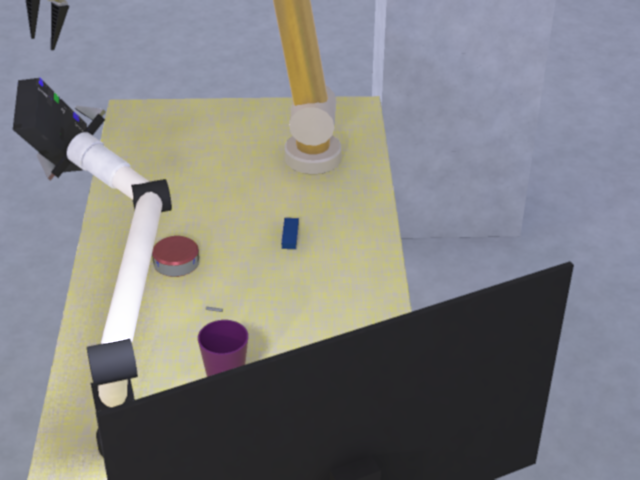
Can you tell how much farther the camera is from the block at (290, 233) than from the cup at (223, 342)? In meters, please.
0.30
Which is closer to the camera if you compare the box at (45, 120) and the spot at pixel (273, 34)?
box at (45, 120)
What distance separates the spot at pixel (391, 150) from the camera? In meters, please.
3.32
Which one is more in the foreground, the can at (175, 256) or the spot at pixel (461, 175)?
can at (175, 256)
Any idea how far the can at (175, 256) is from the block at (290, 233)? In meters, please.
0.23
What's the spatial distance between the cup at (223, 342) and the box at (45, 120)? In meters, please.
0.47
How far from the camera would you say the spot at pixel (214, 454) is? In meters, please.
1.21
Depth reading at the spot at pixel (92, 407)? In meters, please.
1.77
